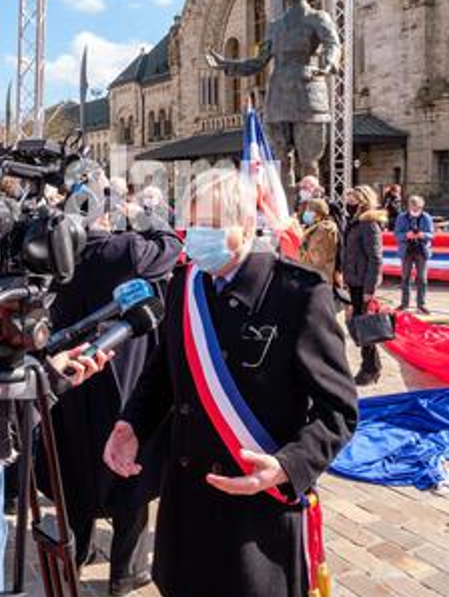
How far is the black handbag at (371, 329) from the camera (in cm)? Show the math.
Edges: (348, 328), (395, 328)
Physical size ≈ 32.0 cm
Size in the image = 395 - 348 = 47 px
Focal length ≈ 710 px
Depth = focal length * physical size / size in the image = 710 * 32.0 / 47 = 483.4 cm
